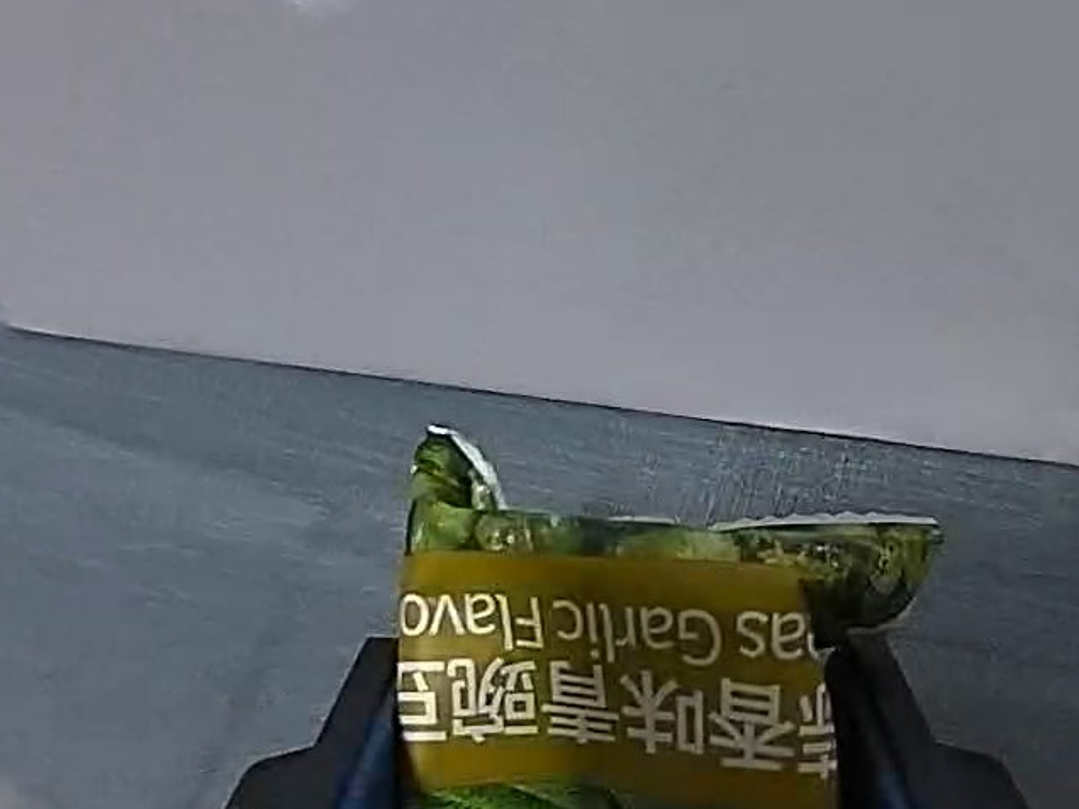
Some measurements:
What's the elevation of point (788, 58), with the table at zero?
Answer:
About 8.0 centimetres
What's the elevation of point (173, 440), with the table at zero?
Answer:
About 0.0 centimetres
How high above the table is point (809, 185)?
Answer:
About 5.9 centimetres
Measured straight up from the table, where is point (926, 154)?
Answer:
About 6.7 centimetres
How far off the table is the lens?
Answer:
About 15.3 centimetres
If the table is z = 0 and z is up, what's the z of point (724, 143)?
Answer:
About 6.5 centimetres
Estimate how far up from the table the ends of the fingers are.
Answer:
About 3.0 centimetres
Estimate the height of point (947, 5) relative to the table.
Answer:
About 9.0 centimetres
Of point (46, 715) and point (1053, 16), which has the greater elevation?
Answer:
Point (1053, 16)
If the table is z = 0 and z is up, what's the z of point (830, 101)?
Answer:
About 7.4 centimetres
